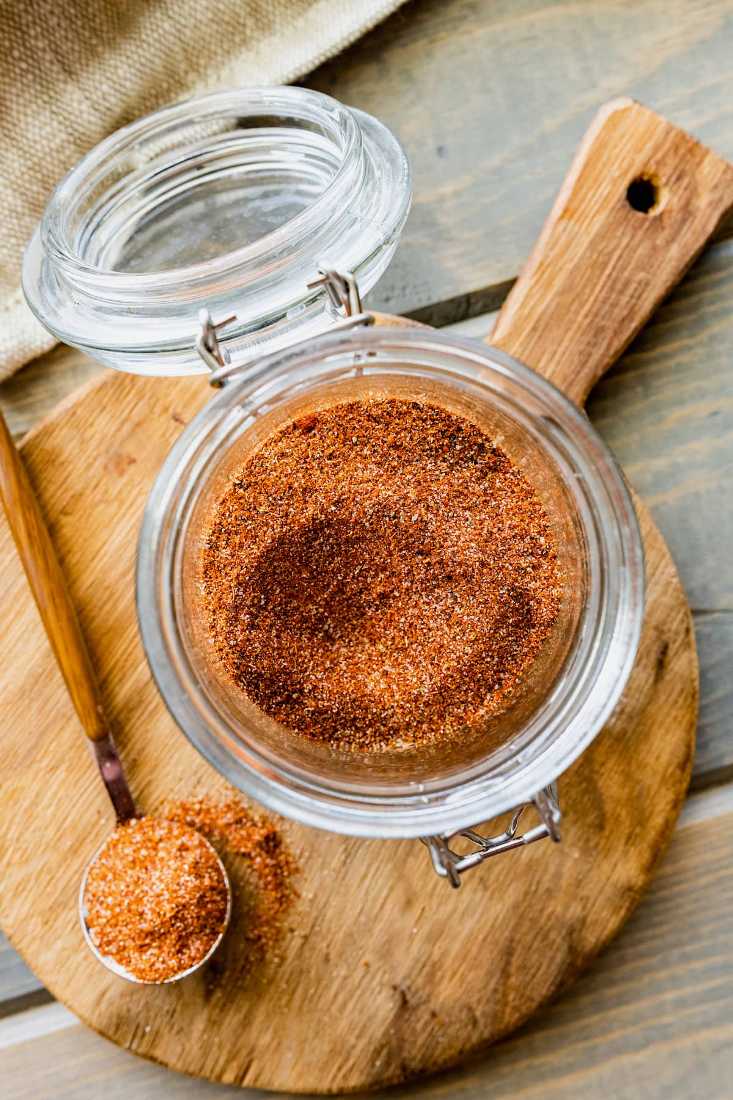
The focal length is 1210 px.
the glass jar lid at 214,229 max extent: 4 in
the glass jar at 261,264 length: 7 in
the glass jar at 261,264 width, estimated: 3 in
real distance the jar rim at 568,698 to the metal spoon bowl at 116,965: 5 in
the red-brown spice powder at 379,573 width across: 3 in
